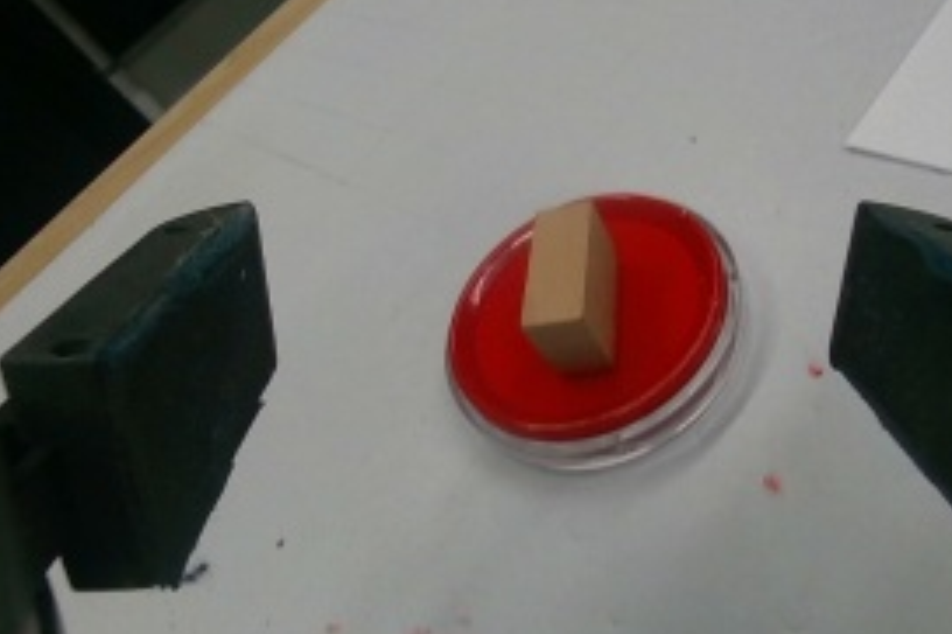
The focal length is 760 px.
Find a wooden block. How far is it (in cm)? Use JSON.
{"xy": [568, 313], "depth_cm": 16.7}
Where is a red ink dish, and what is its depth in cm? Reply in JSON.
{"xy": [582, 422], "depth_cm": 17.6}
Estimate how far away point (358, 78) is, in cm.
36.0
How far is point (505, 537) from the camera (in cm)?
18.4
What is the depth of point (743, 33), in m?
0.258
